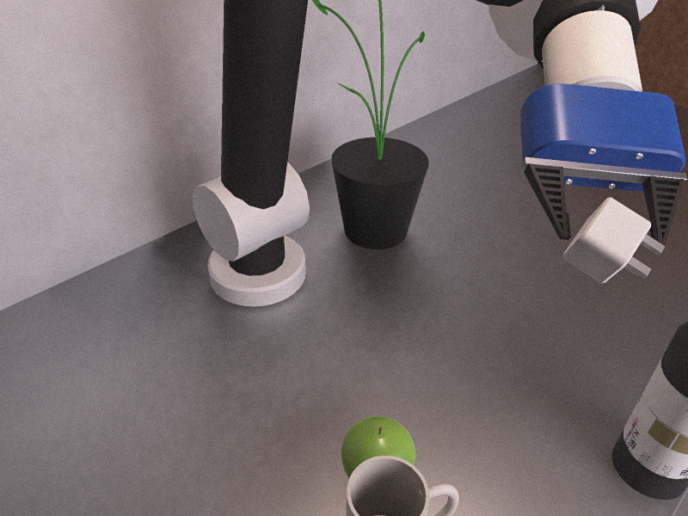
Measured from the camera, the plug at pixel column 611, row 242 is 38 centimetres away.
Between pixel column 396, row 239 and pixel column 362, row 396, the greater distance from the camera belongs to pixel column 396, row 239.
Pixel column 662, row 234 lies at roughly 40 centimetres from the camera.
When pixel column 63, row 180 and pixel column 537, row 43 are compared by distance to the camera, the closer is pixel column 537, row 43.
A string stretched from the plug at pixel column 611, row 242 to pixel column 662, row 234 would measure 6 centimetres.
